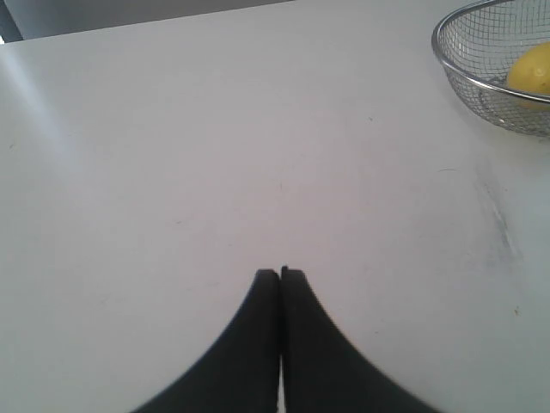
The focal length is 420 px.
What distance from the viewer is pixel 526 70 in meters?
0.35

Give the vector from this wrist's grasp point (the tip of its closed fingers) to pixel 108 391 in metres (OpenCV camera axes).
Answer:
(-0.089, 0.076, 0.108)

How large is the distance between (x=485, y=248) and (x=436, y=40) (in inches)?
7.47

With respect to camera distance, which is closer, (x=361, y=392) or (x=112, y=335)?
(x=361, y=392)

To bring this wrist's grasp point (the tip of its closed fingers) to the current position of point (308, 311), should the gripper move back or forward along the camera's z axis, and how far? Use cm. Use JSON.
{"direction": "back", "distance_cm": 2.8}

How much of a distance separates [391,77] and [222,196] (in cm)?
24.2

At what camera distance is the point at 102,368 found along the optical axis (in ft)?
0.78

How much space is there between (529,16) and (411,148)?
0.21m

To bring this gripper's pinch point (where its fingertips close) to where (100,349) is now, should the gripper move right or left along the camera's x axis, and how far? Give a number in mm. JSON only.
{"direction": "left", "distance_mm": 101}

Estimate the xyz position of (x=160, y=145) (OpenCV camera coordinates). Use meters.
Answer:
(-0.107, -0.040, 0.402)

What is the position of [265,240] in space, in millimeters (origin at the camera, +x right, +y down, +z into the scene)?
(-5, 37, 299)

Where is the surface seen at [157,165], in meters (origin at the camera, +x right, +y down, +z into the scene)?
(-0.104, -0.020, 0.379)

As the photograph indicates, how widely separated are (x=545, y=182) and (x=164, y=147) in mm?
317

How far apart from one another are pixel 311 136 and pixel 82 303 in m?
0.23

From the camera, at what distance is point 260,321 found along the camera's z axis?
8.7 cm

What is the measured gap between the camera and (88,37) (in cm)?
63.8

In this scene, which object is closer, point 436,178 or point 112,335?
point 112,335

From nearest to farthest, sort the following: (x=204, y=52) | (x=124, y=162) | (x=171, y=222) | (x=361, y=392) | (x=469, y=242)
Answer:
(x=361, y=392)
(x=469, y=242)
(x=171, y=222)
(x=124, y=162)
(x=204, y=52)

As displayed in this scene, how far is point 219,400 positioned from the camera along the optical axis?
0.06m

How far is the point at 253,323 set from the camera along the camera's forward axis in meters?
0.09

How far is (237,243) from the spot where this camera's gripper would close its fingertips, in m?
0.18

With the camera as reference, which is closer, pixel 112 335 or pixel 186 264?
pixel 112 335

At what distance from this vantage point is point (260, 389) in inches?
2.57

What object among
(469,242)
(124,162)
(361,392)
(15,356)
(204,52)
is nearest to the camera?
(361,392)

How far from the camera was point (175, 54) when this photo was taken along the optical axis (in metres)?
0.56

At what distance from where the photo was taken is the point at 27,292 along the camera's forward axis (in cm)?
28.3

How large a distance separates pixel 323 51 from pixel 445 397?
416 mm
